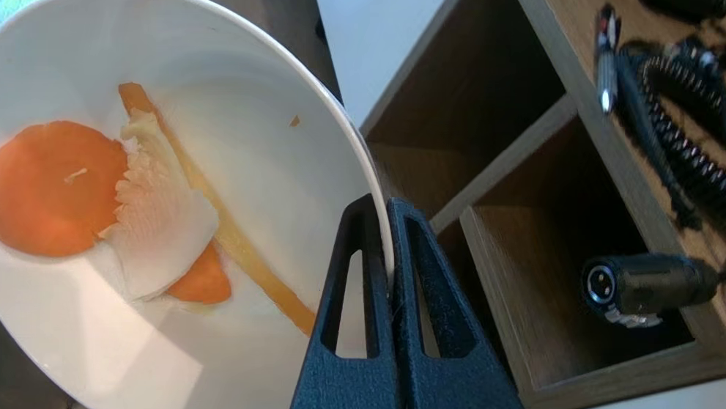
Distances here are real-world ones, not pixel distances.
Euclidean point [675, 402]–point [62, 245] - 31.9 centimeters
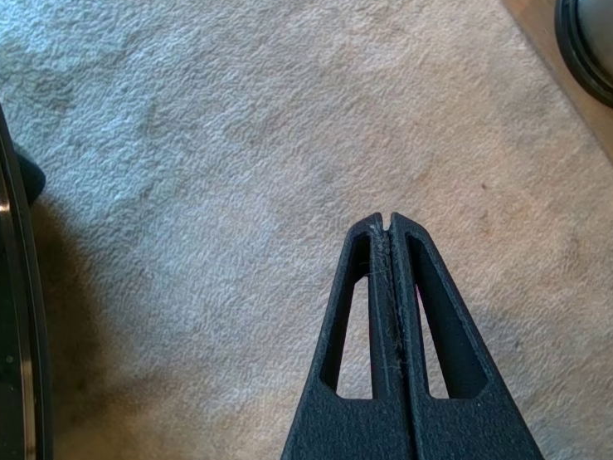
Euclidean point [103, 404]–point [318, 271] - 30.1 centimeters
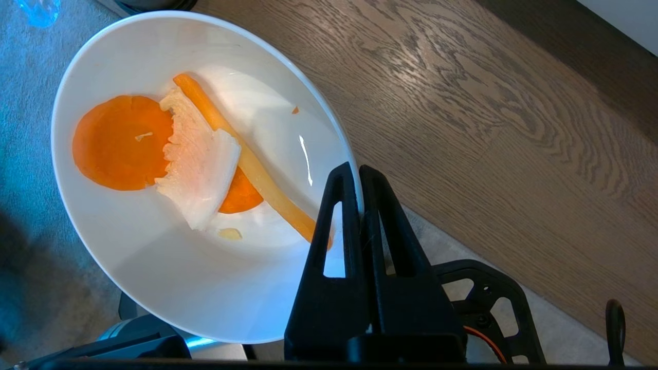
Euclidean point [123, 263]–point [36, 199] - 98.1 centimeters
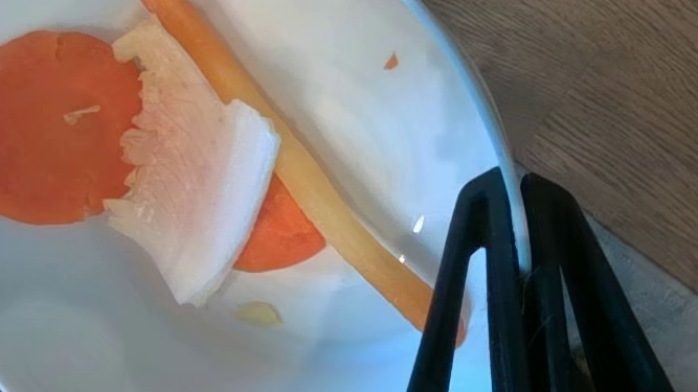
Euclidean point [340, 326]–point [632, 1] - 54.0 centimeters
